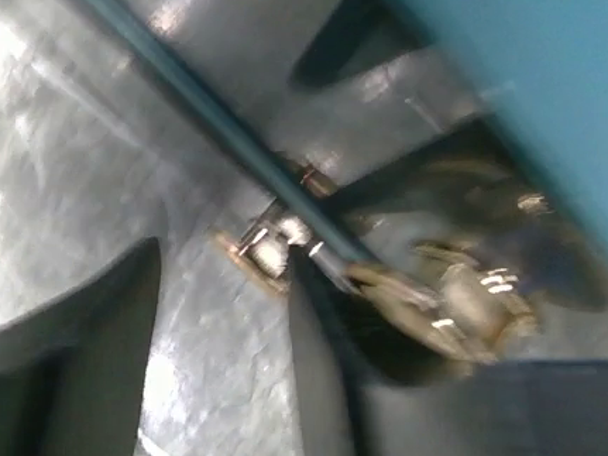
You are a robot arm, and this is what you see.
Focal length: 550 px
- what is distance of the point at (37,319) to the camera
Answer in centimeters.
- 8.7 cm.
- From the camera's viewpoint, is the point at (52,288) closer in than the point at (223,363)? Return a boolean.
- True
- the point at (213,442) further than 42 cm from cam
Return a boolean.
- False
